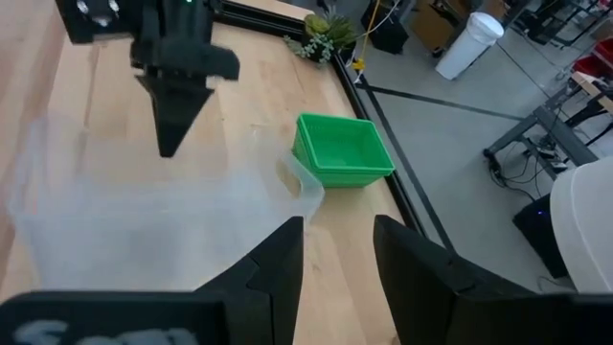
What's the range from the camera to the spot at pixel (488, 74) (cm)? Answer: 375.5
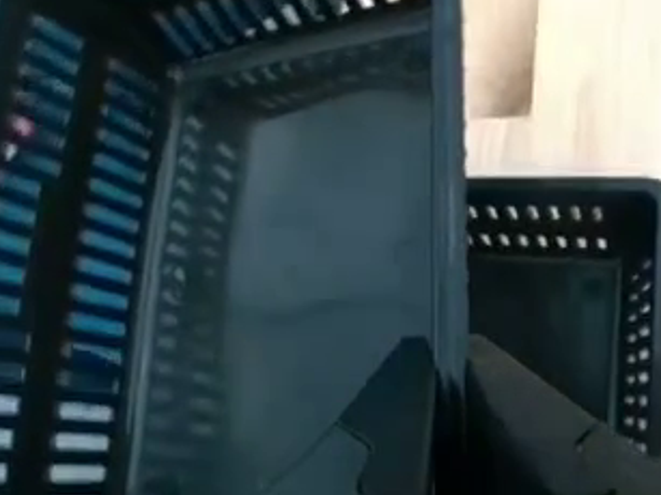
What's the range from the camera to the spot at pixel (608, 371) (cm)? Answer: 22.8
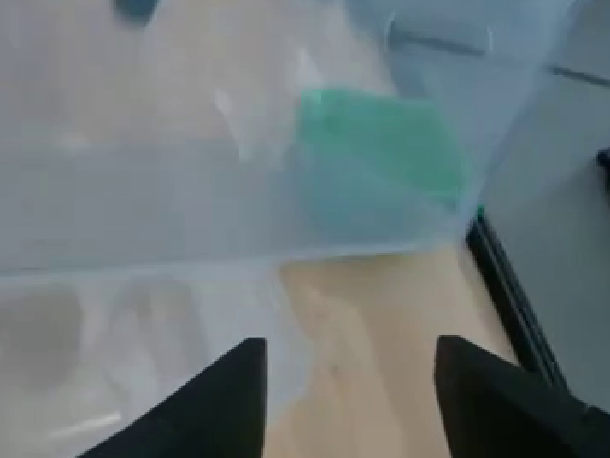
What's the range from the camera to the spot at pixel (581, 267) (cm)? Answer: 211.6
